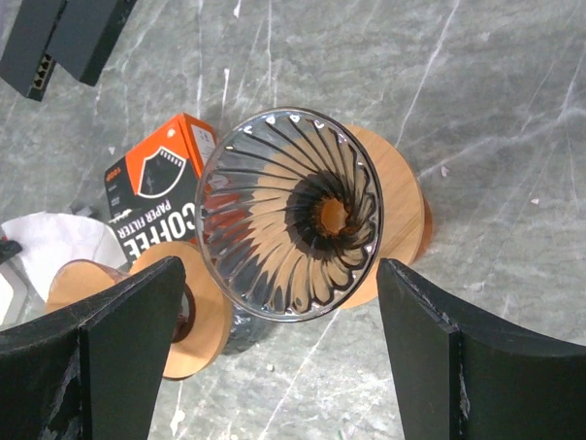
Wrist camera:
Depth-wise, which is further back, the spot at pixel (44, 347) or the spot at pixel (540, 227)?
spot at pixel (540, 227)
Depth-wise, which is further back, the spot at pixel (241, 17) or the spot at pixel (459, 79)?
spot at pixel (241, 17)
Which is closer: the spot at pixel (118, 274), the spot at pixel (171, 321)?
spot at pixel (171, 321)
Tell me if the spot at pixel (428, 331) is nearer to the camera than 50 mm.
no
Please give distance of the spot at pixel (428, 331) from the spot at pixel (241, 17). (Unit: millimeters)
480
Between the spot at pixel (44, 347) and the spot at pixel (540, 227), how far is it? (Unit: millimeters)
363
Distance of the spot at pixel (171, 321) relative to the spot at pixel (118, 274)? (Unit: millimeters)
185
